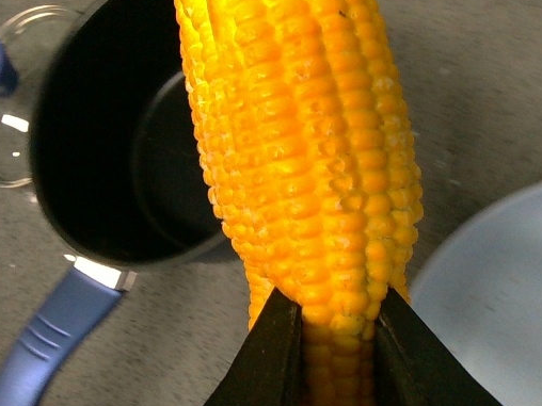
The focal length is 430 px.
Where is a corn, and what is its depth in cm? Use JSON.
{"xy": [299, 110], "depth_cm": 8.1}
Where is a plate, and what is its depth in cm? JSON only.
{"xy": [520, 292], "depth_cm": 21.3}
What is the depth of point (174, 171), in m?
0.30
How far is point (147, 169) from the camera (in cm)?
31.1
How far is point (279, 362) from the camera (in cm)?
6.9
